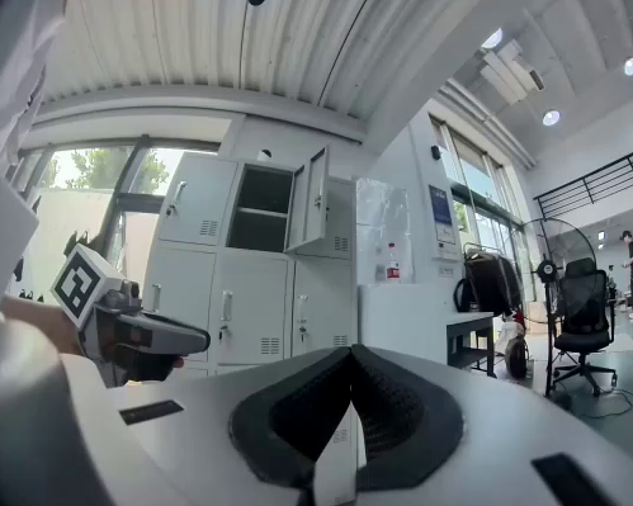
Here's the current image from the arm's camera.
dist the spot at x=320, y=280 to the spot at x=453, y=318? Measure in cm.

about 92.0 cm

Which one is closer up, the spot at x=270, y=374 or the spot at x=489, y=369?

the spot at x=270, y=374

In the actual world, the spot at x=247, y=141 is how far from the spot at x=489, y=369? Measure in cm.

about 275.8 cm

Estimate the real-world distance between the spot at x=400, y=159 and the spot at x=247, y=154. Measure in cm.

about 153.8 cm

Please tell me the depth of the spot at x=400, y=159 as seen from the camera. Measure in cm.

about 184.1 cm

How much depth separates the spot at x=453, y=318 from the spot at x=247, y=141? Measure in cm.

about 40.7 cm

